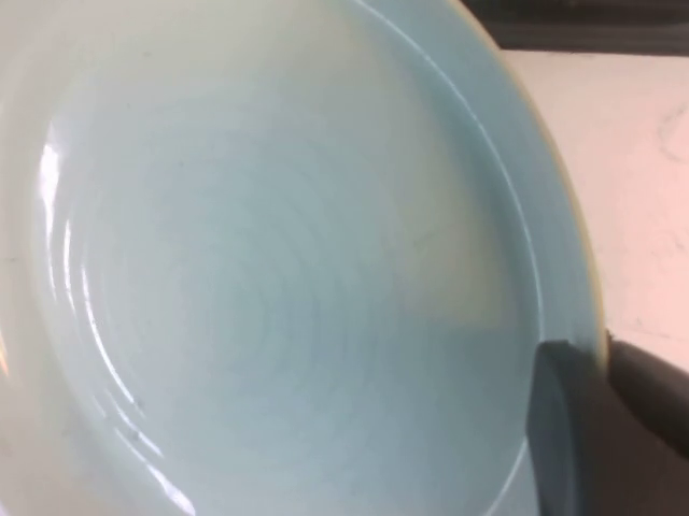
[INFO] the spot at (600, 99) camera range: 28cm
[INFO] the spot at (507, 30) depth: 29cm
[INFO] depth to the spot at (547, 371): 10cm
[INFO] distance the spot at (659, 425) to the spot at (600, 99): 23cm
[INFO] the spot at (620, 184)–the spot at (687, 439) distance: 21cm
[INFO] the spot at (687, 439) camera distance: 9cm
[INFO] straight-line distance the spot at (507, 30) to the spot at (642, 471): 26cm
